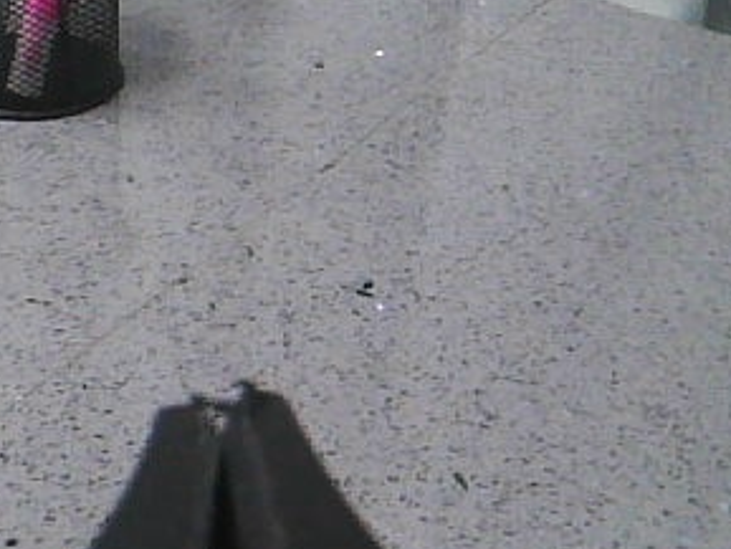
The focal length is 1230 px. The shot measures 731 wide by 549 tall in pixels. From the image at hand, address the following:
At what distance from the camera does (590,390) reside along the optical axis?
1.354 ft

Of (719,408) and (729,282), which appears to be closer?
(719,408)

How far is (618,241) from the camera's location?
0.484 meters

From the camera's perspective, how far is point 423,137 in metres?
0.536

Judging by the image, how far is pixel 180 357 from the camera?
40.4 cm

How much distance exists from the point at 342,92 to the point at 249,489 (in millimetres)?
479

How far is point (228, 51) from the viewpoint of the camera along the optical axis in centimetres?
58.6

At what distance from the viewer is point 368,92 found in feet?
1.853

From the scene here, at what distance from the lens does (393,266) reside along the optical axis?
0.456 m

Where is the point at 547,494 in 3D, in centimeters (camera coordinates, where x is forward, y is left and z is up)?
(37.3, -5.2, -6.3)

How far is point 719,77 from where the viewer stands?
1.983 feet

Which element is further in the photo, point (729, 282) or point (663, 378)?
point (729, 282)

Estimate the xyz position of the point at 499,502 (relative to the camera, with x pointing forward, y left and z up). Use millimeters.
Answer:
(369, -37, -64)

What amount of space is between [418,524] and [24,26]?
270 mm

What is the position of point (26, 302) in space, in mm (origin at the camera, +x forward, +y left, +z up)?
(418, 116, -10)

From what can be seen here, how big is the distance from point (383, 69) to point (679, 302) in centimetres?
19.3

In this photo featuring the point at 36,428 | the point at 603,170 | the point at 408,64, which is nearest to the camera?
the point at 36,428

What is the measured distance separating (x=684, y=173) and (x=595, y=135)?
0.136 ft

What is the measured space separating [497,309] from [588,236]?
6.5 centimetres

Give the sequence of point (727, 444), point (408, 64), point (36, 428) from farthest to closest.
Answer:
point (408, 64) > point (727, 444) > point (36, 428)

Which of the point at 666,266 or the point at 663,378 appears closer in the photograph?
the point at 663,378

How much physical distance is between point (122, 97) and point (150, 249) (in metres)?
0.118

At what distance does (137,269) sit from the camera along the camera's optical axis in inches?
17.28
